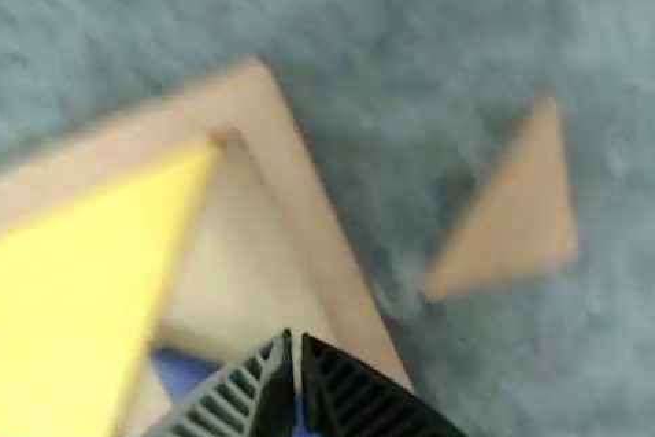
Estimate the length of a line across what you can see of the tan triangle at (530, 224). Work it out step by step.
Actual size ≈ 2.5 cm
Endpoints: (478, 190), (574, 253)
Size in the image = √((574 − 478)² + (253 − 190)²) = 115 px
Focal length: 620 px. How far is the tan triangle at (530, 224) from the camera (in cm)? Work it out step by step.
Depth = focal length × actual size ÷ size in the image = 620 × 2.5 ÷ 115 = 13.5 cm
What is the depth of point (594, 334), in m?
0.15
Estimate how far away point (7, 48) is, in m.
0.12
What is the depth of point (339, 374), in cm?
11.1
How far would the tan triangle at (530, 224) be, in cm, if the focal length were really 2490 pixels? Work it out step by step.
Depth = focal length × actual size ÷ size in the image = 2490 × 2.5 ÷ 115 = 54.1 cm
